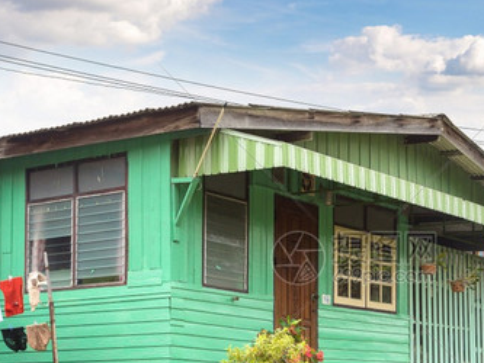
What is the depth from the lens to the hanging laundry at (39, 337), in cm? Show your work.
Edges: (38, 323), (38, 351)
True size across the line of sight ~ 30.2 cm
Size in the image = 351 - 323 = 28 px
Focal length ~ 1080 px
Distance = focal length * true size / size in the image = 1080 * 30.2 / 28 = 1164.9 cm
